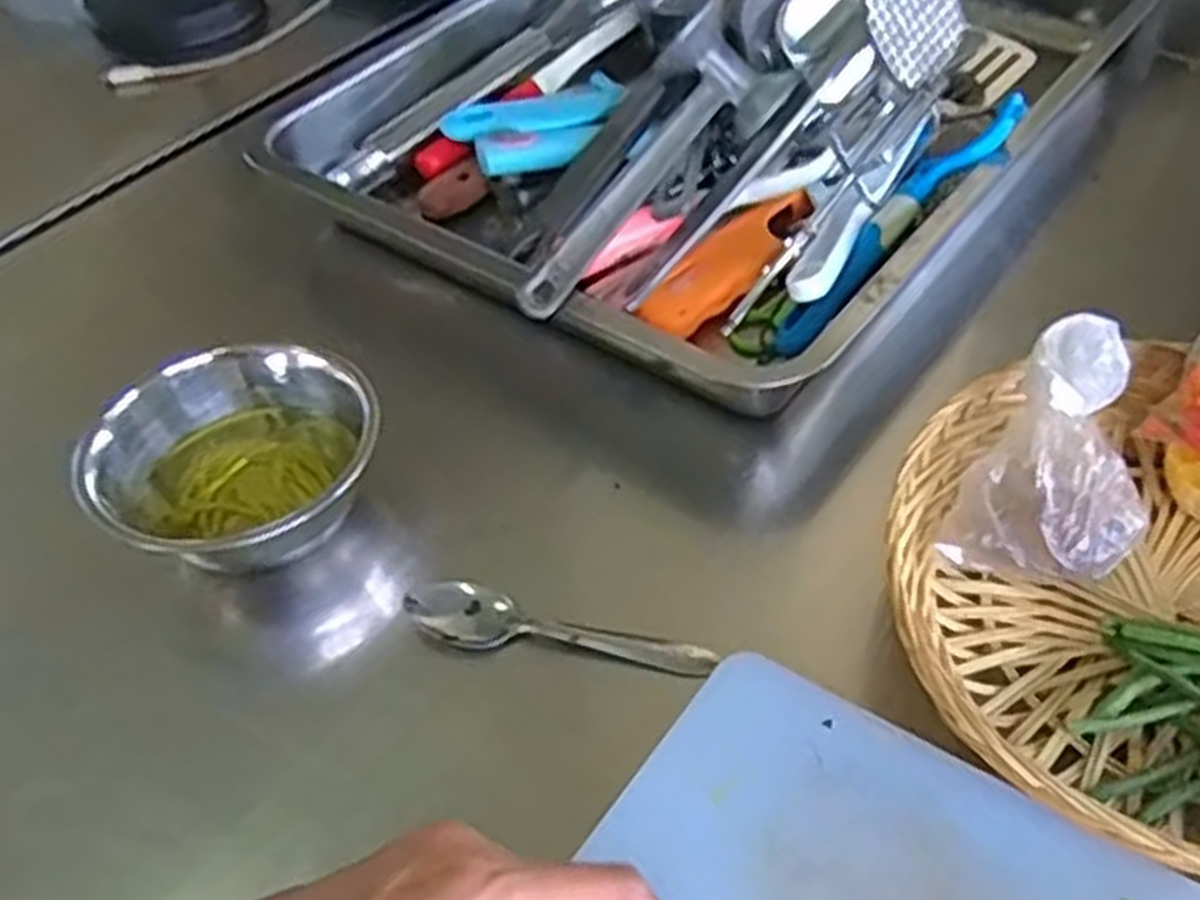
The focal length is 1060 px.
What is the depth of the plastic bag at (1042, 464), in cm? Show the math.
Opposite edges: (1112, 318), (983, 572)
Actual size ≈ 10.6 cm
Size in the image = √((1112 - 983)² + (572 - 318)²) = 285 px
Distance = focal length × actual size / size in the image = 1060 × 10.6 / 285 = 39.4 cm
